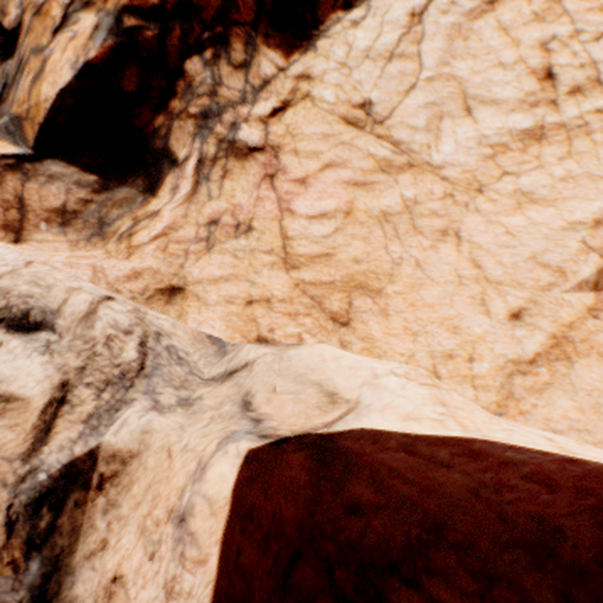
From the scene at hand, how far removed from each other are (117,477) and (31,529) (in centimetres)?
62

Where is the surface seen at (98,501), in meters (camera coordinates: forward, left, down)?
(3.38, 1.38, 1.36)

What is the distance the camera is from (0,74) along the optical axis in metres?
15.0

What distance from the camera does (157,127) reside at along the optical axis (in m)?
13.2

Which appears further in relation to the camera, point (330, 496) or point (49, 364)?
point (49, 364)

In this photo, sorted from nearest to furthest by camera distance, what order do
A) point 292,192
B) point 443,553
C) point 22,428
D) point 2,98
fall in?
point 443,553, point 22,428, point 292,192, point 2,98

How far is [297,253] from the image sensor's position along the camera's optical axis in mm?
10889

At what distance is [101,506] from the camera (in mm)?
3358

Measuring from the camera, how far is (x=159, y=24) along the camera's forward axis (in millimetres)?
13242

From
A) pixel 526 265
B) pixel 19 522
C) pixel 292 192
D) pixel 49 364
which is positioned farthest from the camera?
pixel 292 192

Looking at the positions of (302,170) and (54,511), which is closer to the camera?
(54,511)

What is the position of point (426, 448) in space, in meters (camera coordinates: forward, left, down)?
(2.44, -0.56, 0.67)

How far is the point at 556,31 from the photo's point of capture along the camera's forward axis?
15768 mm

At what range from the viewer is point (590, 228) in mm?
11510

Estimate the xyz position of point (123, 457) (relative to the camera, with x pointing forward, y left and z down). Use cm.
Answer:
(349, 123, 108)

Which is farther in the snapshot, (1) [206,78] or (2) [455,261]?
(1) [206,78]

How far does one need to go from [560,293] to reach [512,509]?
914 centimetres

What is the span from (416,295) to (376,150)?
4.50 m

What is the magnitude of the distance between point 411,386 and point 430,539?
1.41 metres

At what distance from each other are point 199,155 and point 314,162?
2.57 m

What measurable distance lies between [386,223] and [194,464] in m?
9.61

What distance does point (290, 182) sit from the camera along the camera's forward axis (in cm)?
1209

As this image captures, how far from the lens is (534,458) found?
90.5 inches
